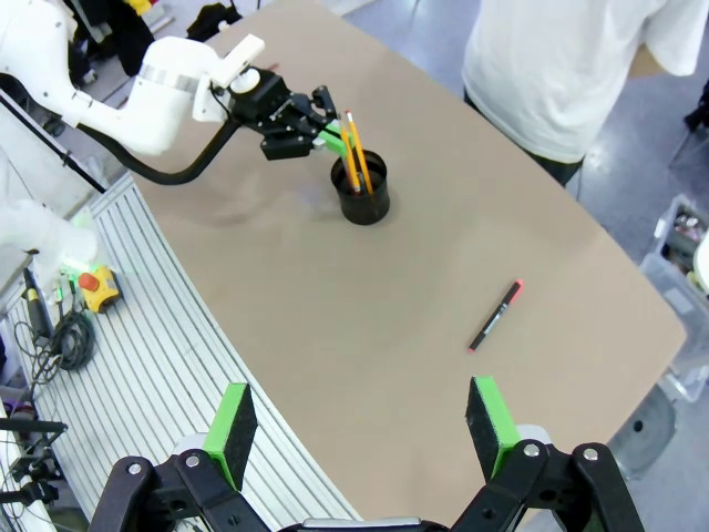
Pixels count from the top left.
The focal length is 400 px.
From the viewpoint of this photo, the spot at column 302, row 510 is 64.6 cm away.
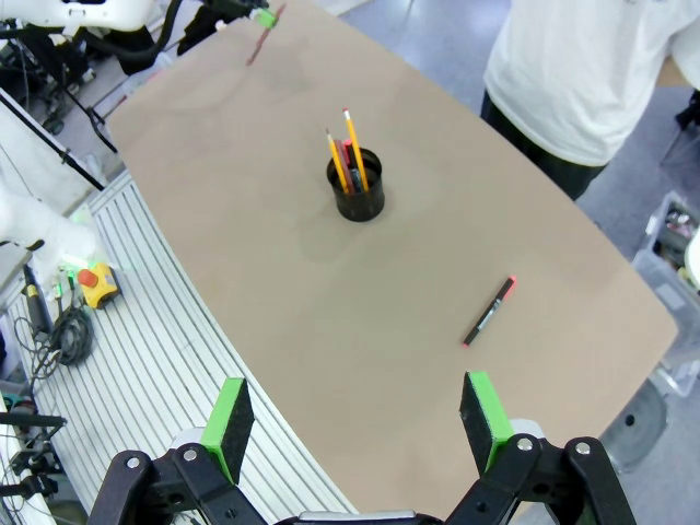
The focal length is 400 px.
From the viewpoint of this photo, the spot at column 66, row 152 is 92.9 cm away.
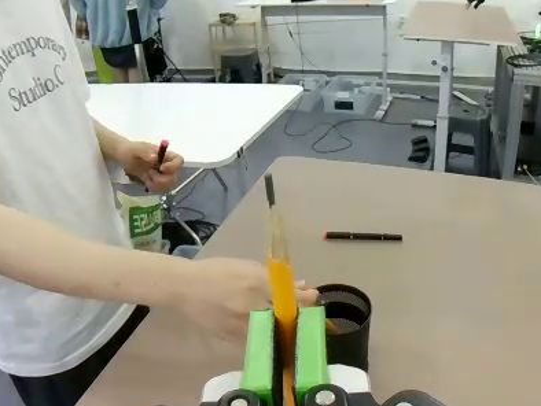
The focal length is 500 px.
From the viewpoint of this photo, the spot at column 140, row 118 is 145.5 cm away.
